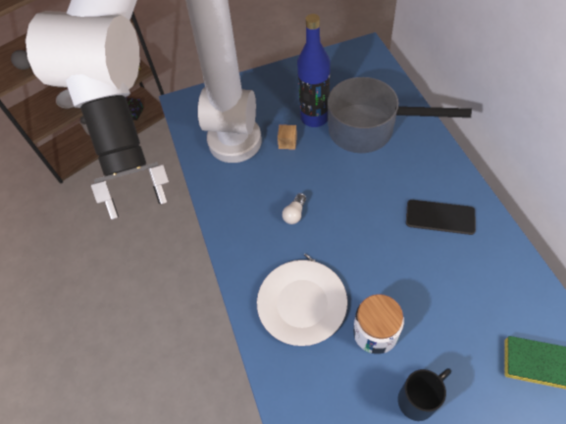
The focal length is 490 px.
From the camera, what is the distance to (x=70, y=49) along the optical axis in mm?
652

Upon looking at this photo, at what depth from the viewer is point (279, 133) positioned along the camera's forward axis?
1.210 metres

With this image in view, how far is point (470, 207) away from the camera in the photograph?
43.33 inches

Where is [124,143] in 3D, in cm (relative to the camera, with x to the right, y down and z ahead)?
(-22.5, -9.7, 69.9)

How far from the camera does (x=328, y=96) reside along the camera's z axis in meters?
1.202

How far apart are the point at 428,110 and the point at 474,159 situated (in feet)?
0.808

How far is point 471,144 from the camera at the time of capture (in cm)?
127.4

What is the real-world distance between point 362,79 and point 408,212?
0.366 metres

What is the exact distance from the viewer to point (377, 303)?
2.955 ft

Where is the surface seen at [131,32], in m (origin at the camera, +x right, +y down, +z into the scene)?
(-0.218, -0.259, 0.711)

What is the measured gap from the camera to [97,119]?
688 mm

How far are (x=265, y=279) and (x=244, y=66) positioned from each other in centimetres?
185.7

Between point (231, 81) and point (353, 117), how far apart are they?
14.41 inches

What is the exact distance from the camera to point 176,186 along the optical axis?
2.239m
